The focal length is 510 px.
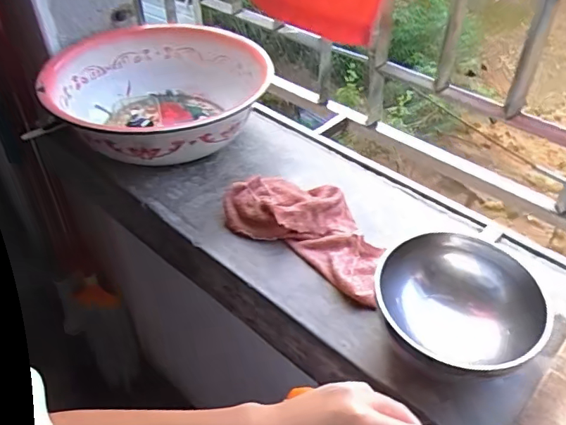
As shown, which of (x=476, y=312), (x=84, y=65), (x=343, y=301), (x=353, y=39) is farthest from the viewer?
(x=84, y=65)

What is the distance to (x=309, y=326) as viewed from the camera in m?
0.550

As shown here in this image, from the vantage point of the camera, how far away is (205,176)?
74.2 cm

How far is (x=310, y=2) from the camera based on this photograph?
1.152 ft

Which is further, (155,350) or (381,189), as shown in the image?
(155,350)

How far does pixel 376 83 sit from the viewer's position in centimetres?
87.8

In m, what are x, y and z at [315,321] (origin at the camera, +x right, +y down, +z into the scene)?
(0.036, 0.119, 0.557)

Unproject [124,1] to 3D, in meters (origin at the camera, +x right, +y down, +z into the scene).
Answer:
(-0.273, -0.362, 0.872)

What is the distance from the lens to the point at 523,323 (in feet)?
1.645

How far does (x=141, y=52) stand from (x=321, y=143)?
0.352m

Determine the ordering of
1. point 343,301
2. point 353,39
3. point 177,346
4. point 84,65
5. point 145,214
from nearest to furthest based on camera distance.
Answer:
point 353,39 < point 343,301 < point 145,214 < point 84,65 < point 177,346

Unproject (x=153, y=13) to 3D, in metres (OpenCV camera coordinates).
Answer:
(-0.299, -0.459, 1.168)

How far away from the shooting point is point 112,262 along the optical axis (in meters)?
1.151

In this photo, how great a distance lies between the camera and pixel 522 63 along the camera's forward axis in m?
0.628

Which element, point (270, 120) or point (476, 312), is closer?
point (476, 312)

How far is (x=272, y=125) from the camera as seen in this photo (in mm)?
861

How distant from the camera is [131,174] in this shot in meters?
0.744

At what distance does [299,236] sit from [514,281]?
0.816 ft

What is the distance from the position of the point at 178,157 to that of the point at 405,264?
1.181ft

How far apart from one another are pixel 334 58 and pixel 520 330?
23.58 inches

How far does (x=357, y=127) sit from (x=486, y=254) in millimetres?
398

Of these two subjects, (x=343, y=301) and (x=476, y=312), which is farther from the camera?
(x=343, y=301)

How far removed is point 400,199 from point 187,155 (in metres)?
0.307
